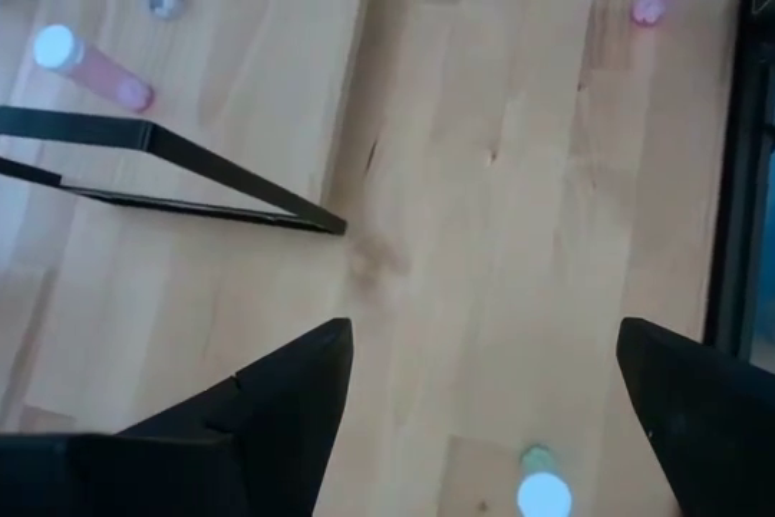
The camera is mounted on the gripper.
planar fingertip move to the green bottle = Right by 4.0 cm / down by 12.7 cm.
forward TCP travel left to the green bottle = 8.1 cm.
